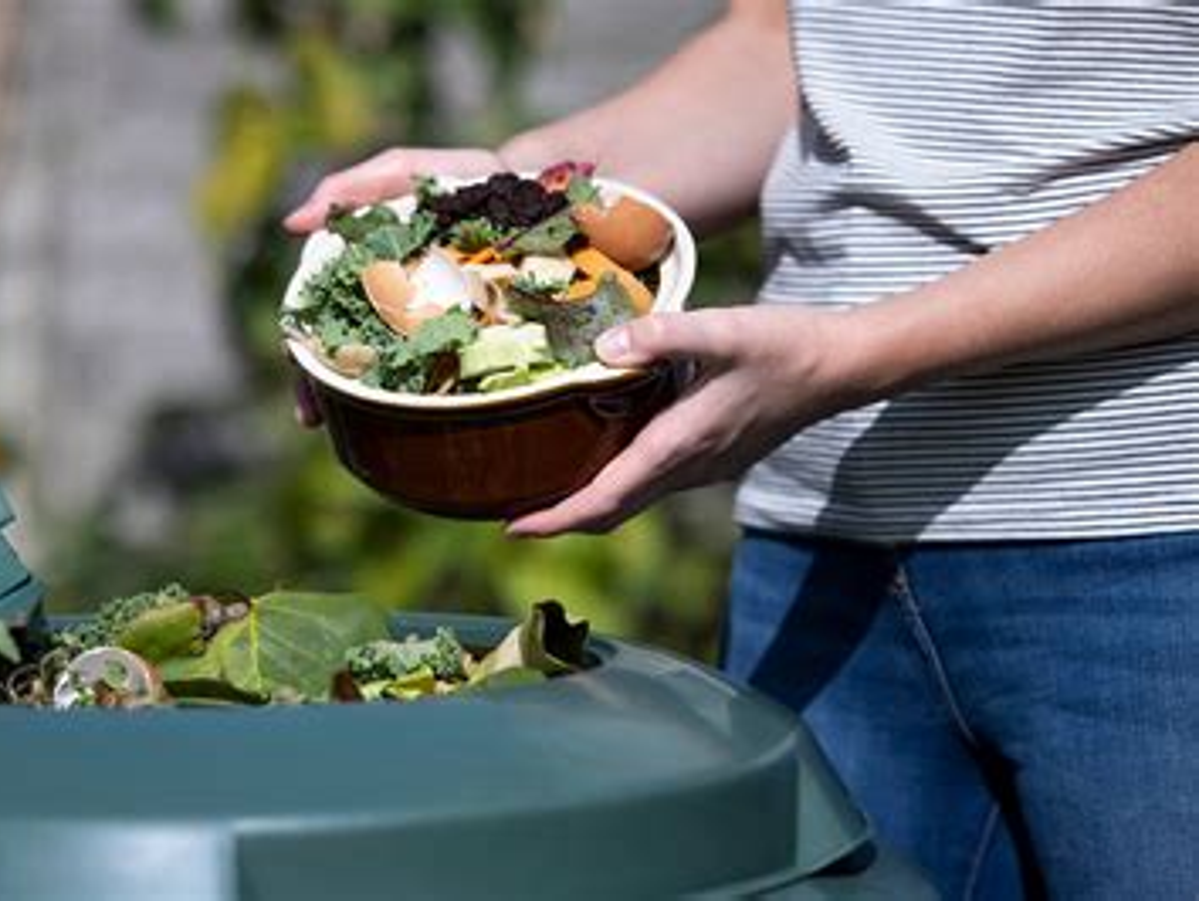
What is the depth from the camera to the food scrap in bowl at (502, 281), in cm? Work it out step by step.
Edge pixels: (285, 293), (670, 259)
Real span parallel to the image plane ≈ 17.3 cm
Span in pixels = sqrt((670 - 285)^2 + (293 - 259)^2) = 386 px
Focal length ≈ 3850 px
Distance = focal length * real span / span in pixels = 3850 * 17.3 / 386 = 172.6 cm
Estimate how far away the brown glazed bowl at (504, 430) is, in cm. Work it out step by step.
Edge pixels: (283, 306), (686, 306)
Real span parallel to the image plane ≈ 17.7 cm
Span in pixels = 686 - 283 = 403 px
Distance = focal length * real span / span in pixels = 3850 * 17.7 / 403 = 169.1 cm
